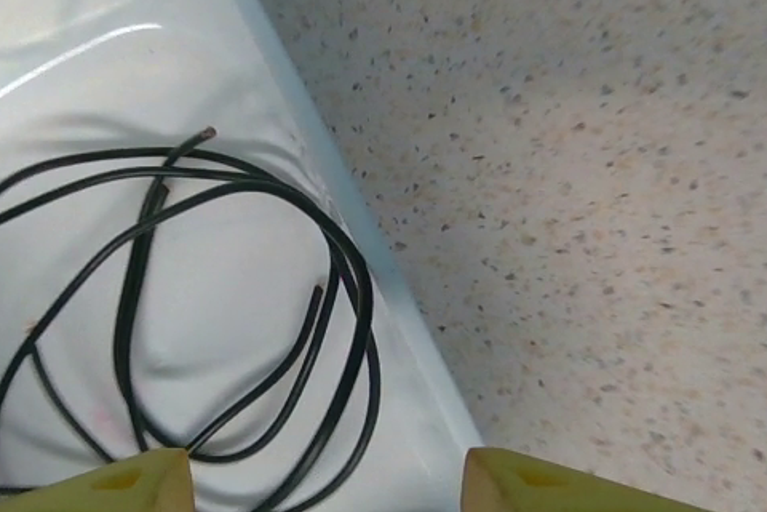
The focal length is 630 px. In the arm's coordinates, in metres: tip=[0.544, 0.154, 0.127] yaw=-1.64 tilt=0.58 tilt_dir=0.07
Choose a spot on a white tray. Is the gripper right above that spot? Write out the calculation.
White tray: pixel (71, 12)
Spot straight below the gripper: (354, 397)
Gap right in the image: about -0.084 m
Gap up in the image: about 0.118 m
Image right, in the arm's axes = (cos(yaw), sin(yaw)) = (cos(-1.64), sin(-1.64)) = (-0.069, -0.998)
Image up, in the arm's axes = (-sin(yaw), cos(yaw)) = (0.998, -0.069)
Move = gap right * image right + gap up * image up = -0.084 * (-0.069, -0.998) + 0.118 * (0.998, -0.069) = (0.124, 0.076) m
Goal = tip + move = (0.544, 0.154) + (0.124, 0.076) = (0.668, 0.230) m
Distance to move = sqrt(0.124^2 + 0.076^2) = 0.145 m
Lined up (within 0.02 m)? 0.145 >= 0.02, so no
